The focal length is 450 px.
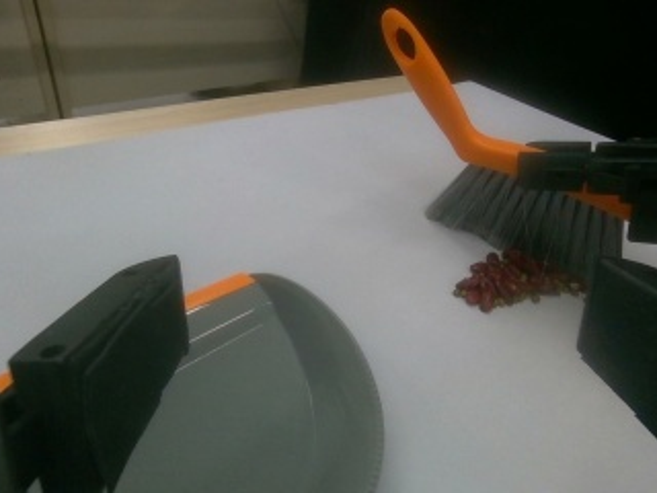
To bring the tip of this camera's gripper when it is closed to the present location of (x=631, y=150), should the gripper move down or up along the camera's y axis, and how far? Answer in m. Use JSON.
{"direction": "up", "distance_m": 0.063}

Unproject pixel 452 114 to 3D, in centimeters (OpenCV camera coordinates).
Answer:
(8.3, -8.8, 29.5)

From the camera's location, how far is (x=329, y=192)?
35.8 cm

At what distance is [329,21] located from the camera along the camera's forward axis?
57.82 inches

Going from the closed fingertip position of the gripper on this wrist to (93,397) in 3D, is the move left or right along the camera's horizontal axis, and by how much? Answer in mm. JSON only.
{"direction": "left", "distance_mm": 44}

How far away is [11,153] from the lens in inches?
14.52

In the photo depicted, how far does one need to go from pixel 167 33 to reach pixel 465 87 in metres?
1.107

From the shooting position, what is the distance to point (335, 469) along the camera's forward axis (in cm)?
18.2

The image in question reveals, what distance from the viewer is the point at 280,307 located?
0.780 feet

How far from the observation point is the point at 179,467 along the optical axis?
0.173 m

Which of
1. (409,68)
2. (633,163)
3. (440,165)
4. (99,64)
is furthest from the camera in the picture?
(99,64)

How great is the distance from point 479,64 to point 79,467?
1205mm

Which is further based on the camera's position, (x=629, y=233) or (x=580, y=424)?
(x=629, y=233)

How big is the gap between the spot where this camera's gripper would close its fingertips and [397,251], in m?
0.198

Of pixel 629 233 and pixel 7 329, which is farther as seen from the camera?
pixel 629 233

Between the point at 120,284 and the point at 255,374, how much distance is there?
14.1cm

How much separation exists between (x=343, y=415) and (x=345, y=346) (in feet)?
0.098

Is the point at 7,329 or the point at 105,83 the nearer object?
the point at 7,329

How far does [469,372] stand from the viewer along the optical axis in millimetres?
233

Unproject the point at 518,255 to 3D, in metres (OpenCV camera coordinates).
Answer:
(0.137, 0.007, 0.317)

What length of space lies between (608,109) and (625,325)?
0.882 m

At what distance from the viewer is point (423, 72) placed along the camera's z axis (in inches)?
11.41

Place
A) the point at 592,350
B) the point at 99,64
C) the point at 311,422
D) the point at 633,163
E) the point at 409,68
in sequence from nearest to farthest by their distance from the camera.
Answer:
1. the point at 592,350
2. the point at 311,422
3. the point at 633,163
4. the point at 409,68
5. the point at 99,64

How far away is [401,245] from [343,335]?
0.127 meters

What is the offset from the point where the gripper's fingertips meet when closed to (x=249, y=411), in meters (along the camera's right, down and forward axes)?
(-0.046, 0.065, 0.083)

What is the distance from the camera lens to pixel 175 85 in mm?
1507

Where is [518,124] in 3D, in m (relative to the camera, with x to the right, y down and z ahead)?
(0.242, -0.156, 0.561)
